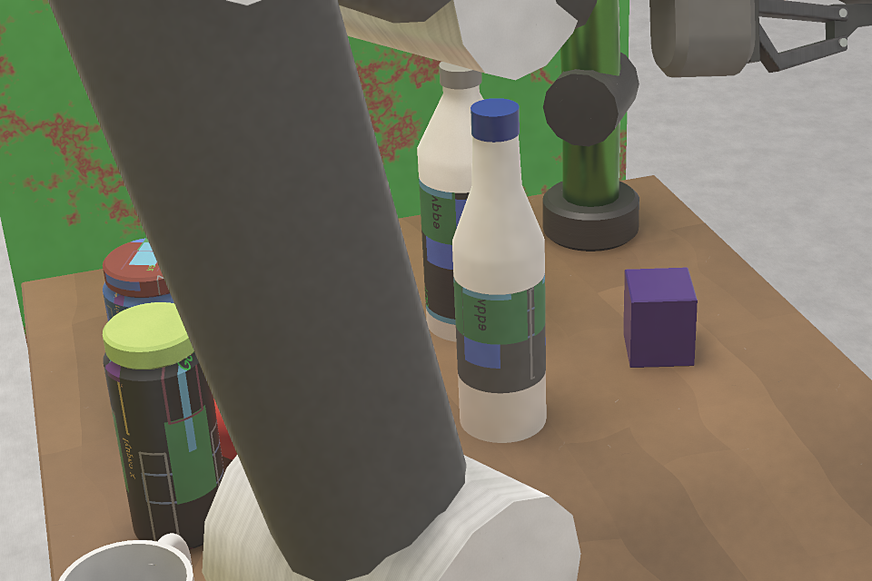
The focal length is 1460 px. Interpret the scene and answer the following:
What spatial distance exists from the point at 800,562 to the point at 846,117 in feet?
9.734

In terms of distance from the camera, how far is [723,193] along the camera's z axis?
10.858ft

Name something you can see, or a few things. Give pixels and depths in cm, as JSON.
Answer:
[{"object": "bottle", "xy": [500, 288], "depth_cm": 93.2}]

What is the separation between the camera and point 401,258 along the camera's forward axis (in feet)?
1.591

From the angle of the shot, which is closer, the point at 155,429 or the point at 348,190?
the point at 348,190

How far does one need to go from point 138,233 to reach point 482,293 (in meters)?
0.501

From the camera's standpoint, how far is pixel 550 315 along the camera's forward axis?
3.731 ft

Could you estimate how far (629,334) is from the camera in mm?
1057

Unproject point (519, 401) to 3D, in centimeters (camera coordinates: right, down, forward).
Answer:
(5.5, 7.4, 97.6)

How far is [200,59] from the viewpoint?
0.400 meters

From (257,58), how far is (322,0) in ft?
0.098

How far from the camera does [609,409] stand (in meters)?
1.019

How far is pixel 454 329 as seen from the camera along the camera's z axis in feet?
3.620

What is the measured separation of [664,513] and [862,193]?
2.523 meters

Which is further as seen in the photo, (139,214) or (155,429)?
(155,429)

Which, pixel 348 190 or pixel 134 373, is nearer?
pixel 348 190

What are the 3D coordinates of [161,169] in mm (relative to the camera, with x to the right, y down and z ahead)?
(-80, -35, 426)

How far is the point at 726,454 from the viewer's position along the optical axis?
38.09 inches
